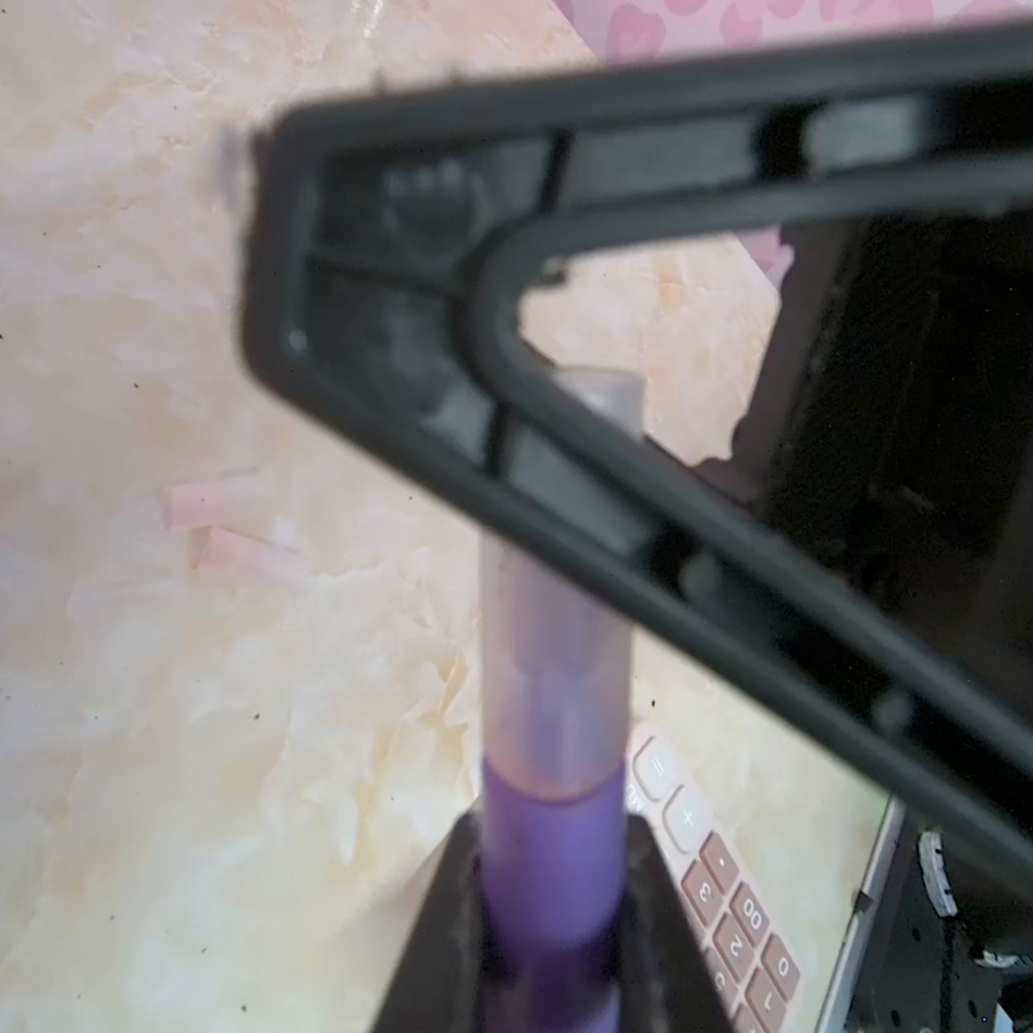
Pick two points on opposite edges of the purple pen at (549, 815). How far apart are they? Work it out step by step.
True span ≈ 1.4 cm
Endpoints: (480, 815), (625, 815)
Span in the image = 625 - 480 = 145 px
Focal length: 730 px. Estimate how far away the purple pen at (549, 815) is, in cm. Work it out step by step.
Distance = focal length * true span / span in the image = 730 * 1.4 / 145 = 7.0 cm
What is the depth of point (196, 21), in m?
0.377
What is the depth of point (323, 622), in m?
0.273
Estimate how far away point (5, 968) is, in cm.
18.9
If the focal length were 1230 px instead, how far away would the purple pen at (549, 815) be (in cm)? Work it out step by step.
Distance = focal length * true span / span in the image = 1230 * 1.4 / 145 = 11.9 cm
